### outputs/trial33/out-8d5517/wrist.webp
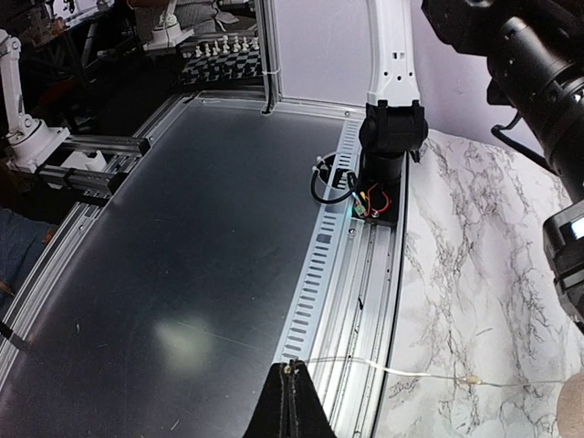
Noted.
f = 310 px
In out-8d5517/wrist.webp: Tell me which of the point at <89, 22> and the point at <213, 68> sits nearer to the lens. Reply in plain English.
I'd say the point at <213, 68>.
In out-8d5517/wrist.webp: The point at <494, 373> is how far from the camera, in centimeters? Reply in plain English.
It's roughly 28.9 cm from the lens.
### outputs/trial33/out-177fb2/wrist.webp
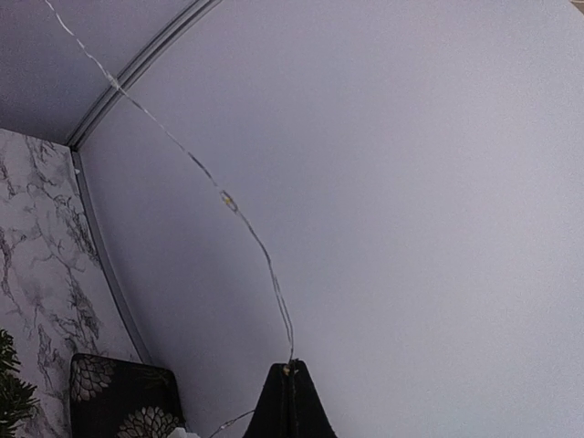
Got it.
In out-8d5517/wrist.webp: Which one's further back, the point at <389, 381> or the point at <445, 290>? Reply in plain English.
The point at <445, 290> is farther.
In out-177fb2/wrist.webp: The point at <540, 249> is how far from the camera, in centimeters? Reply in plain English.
Approximately 30.0 cm.
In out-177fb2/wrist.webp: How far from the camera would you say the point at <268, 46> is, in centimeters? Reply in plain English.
Its depth is about 47.0 cm.
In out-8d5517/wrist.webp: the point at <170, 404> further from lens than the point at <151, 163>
no
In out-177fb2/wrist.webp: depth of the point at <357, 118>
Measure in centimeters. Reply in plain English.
Approximately 40.5 cm.
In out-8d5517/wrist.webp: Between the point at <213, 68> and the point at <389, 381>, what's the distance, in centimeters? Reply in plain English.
Just about 82.8 cm.
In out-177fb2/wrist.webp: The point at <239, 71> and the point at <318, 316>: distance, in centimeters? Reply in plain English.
approx 40.1 cm
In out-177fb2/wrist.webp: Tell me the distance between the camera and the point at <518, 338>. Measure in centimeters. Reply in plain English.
That's 29.9 cm.
